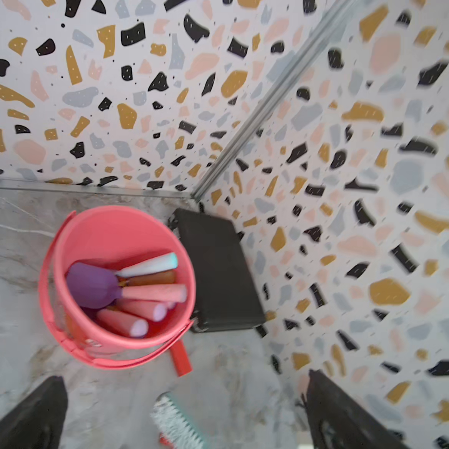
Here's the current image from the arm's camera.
| fingertips nearer the bucket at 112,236 or the handle at 107,364 | the handle |
